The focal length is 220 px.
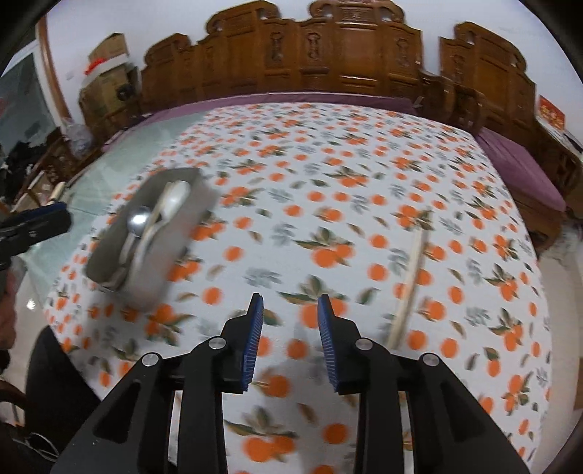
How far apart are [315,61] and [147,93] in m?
1.452

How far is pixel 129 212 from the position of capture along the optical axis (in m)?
0.284

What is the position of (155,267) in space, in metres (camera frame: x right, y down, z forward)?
(-0.152, 0.024, 0.221)

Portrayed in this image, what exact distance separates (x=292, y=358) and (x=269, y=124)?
50.7 cm

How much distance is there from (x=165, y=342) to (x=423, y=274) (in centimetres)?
29.2

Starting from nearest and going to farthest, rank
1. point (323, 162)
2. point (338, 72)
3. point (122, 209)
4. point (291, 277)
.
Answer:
point (291, 277), point (122, 209), point (323, 162), point (338, 72)

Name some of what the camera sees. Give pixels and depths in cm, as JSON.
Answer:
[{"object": "tray", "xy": [182, 240], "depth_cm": 26.5}, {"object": "loose chopstick", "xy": [411, 280], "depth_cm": 21.4}]

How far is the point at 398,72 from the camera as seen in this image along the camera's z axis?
812 mm

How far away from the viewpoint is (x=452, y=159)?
13.88 inches

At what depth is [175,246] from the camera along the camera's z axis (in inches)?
9.88

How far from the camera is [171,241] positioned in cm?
24.5

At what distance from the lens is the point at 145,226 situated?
0.276 m

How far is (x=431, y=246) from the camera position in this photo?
0.775 ft

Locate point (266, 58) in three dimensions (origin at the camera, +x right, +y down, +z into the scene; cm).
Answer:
(-13.9, -111.5, 98.1)

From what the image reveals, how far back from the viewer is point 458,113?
56.1cm

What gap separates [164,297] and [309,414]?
0.202 m

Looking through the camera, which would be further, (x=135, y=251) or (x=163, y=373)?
(x=135, y=251)
